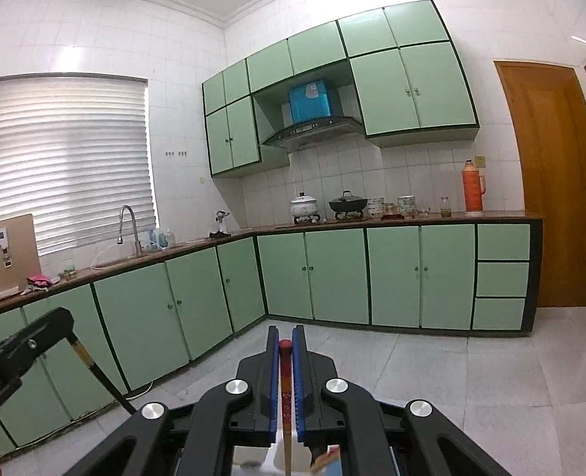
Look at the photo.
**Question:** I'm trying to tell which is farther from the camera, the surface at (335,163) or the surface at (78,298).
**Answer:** In this photo, of the surface at (335,163) and the surface at (78,298), the more distant one is the surface at (335,163).

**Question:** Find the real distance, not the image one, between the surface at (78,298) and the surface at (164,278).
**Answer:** The surface at (164,278) lies at a distance from the surface at (78,298) of about 2 feet.

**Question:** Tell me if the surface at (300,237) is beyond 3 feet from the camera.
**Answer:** Yes.

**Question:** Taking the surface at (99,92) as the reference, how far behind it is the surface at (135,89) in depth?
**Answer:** Subtracting the depth of the surface at (99,92) from that of the surface at (135,89) gives 1 foot.

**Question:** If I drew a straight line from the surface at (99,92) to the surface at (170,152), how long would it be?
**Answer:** The surface at (99,92) and the surface at (170,152) sit about 3 feet from each other.

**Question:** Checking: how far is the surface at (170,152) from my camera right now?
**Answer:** Along the camera's viewing axis, the surface at (170,152) is 7 feet out.

